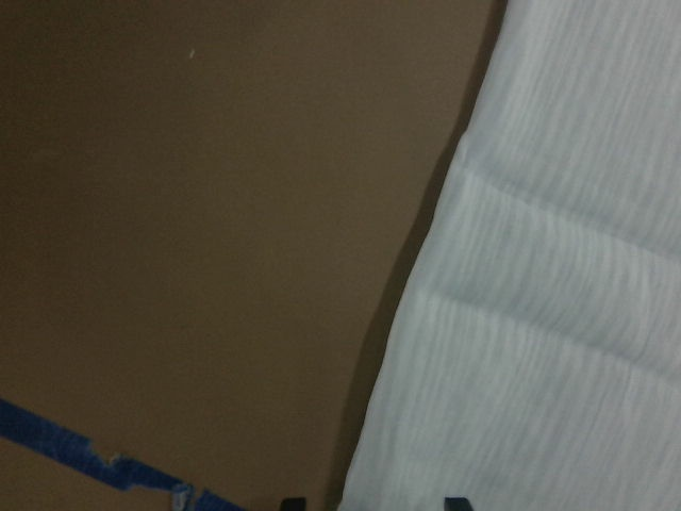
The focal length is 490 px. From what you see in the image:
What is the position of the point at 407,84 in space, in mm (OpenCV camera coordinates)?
(23, -59, 169)

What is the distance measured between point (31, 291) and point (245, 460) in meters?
0.084

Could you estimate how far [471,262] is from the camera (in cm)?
16.5

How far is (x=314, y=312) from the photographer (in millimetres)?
161

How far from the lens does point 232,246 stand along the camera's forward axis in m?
0.159

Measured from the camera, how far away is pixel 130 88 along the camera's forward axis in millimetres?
157

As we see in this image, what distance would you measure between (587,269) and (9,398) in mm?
190

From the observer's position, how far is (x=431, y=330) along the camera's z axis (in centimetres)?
16.3

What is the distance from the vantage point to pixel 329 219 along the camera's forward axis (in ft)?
0.535

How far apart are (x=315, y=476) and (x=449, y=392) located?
51 millimetres

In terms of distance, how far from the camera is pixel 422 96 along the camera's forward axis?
0.170 m

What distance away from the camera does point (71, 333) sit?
15.1cm

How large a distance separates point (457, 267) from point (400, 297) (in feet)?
0.070

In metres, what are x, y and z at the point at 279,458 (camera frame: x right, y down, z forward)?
(-0.020, 0.063, 0.157)

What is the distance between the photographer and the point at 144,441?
0.499 feet

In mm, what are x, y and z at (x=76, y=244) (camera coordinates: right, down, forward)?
(-82, -4, 153)

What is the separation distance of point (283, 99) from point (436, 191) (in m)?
0.060

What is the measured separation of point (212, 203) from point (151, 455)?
0.080 m

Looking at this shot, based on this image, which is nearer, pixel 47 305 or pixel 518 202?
pixel 47 305
